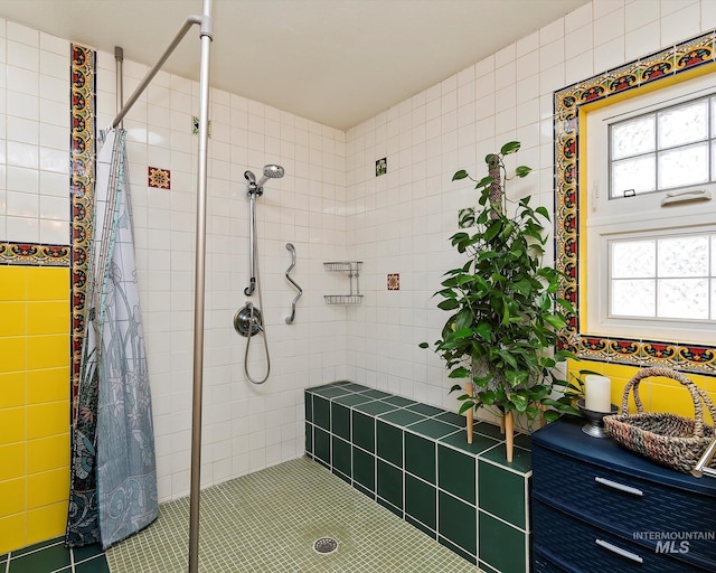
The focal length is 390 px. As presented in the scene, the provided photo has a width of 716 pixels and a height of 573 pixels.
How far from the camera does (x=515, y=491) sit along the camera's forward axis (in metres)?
1.50

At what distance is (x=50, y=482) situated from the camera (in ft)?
5.96

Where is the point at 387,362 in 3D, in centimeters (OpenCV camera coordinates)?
(20, 50, 258)

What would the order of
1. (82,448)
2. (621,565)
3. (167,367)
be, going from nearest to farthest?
(621,565)
(82,448)
(167,367)

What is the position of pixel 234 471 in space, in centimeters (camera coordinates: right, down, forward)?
(-75, 112, 237)

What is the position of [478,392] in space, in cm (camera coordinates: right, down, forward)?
(52, 46, 170)

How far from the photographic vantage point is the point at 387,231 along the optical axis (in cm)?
259

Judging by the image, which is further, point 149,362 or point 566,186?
point 149,362

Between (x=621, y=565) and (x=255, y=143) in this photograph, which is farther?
(x=255, y=143)

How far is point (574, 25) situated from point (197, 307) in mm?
1949

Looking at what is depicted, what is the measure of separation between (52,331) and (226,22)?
5.35 feet

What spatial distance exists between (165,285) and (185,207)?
45 centimetres

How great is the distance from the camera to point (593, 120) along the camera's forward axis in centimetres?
173

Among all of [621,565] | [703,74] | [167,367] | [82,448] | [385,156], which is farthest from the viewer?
[385,156]

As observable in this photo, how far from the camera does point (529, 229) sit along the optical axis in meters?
1.69

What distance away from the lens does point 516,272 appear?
172 centimetres

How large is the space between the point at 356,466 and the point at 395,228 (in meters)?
1.45

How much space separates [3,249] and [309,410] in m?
1.83

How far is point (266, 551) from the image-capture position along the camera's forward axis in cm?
172

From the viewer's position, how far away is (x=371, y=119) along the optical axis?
2721 mm

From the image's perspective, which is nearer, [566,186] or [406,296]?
[566,186]

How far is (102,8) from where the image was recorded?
1.66 metres

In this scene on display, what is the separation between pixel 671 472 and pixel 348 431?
152 cm
